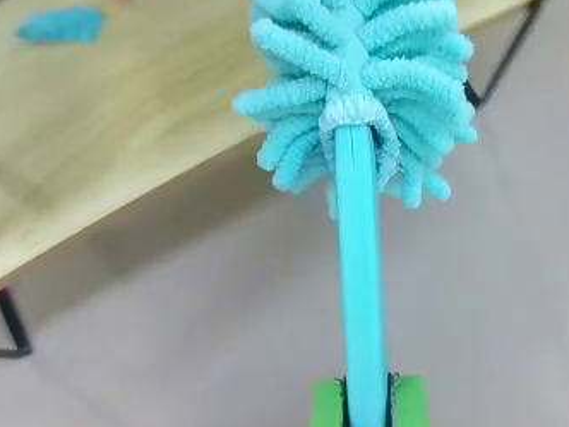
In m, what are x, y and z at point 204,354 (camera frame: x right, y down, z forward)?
(-0.058, 0.100, 0.435)

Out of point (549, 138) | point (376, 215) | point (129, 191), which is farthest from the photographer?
point (549, 138)

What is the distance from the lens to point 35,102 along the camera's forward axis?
0.313m

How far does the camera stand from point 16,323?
44.7 centimetres

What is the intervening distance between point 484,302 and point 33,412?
0.347m

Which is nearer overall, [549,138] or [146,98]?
[146,98]

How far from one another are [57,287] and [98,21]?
22.0cm

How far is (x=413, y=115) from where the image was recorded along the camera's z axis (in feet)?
0.481

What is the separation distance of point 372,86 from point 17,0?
0.278 meters

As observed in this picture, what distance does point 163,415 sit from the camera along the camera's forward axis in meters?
0.426

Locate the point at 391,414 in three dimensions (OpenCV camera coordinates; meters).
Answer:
(0.023, 0.043, 0.128)

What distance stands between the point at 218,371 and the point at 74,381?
0.111 m

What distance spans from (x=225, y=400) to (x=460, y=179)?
0.237 m

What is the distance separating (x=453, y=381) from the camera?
41.9 centimetres

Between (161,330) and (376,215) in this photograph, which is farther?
(161,330)

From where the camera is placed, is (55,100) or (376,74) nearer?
(376,74)

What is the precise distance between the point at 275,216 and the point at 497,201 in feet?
0.549

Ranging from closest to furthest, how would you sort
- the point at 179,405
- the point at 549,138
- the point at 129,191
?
the point at 129,191
the point at 179,405
the point at 549,138

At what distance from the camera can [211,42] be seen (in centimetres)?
31.4

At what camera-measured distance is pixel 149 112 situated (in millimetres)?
307

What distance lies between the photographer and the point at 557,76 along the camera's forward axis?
0.471 metres

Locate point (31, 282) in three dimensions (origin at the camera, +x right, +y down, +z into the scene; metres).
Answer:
(-0.197, 0.052, 0.456)

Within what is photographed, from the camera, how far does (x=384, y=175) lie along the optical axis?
0.151 metres
